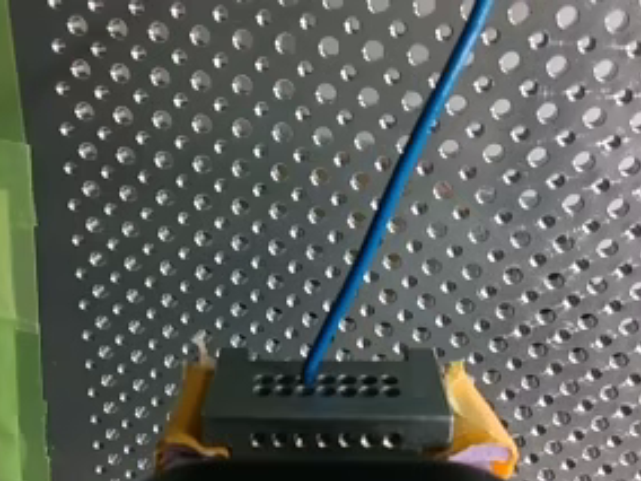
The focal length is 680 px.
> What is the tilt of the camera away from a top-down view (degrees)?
about 23°
